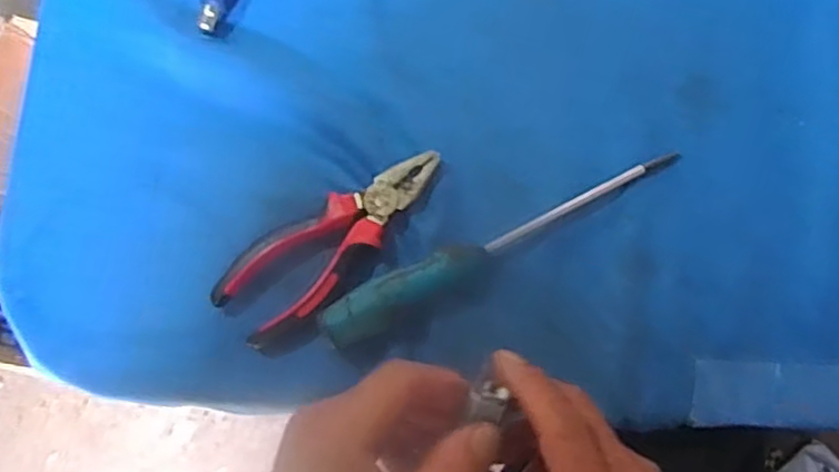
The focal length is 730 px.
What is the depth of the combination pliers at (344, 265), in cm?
45.8
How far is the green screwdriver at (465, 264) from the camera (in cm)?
45.2
